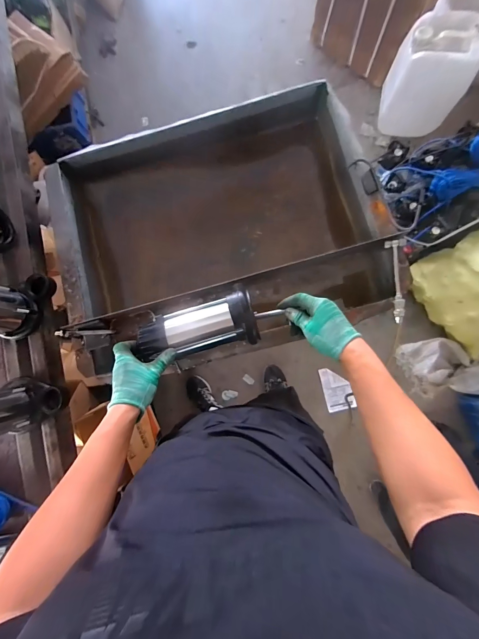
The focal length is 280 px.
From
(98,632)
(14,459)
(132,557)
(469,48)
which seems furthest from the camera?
(469,48)

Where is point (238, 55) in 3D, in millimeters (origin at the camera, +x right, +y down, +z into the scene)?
(-5, -1422, 1508)

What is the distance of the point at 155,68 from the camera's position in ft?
4.947

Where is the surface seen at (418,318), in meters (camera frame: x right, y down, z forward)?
(0.823, -0.006, 1.286)

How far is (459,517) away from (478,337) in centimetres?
109.1

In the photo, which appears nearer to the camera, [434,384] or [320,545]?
[320,545]

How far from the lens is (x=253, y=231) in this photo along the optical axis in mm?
819

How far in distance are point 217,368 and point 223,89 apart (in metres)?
1.484

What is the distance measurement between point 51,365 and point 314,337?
61.0 centimetres

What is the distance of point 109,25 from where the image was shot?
1.511 m

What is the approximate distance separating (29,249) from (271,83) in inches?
58.60

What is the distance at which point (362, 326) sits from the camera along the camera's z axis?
4.137 feet

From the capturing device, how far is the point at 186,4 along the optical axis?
5.003 ft

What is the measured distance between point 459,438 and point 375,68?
1.752m

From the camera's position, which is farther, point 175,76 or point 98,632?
point 175,76

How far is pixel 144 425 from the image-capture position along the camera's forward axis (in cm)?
112.3

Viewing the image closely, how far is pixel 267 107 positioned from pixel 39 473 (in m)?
1.019

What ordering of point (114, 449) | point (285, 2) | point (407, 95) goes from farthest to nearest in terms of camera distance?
point (285, 2), point (407, 95), point (114, 449)

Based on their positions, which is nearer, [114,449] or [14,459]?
[114,449]

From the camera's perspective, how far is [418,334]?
1300mm

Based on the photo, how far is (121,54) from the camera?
1.496 m

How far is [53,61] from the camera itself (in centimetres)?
110.8

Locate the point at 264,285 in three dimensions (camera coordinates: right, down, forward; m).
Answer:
(0.056, -0.076, 0.624)
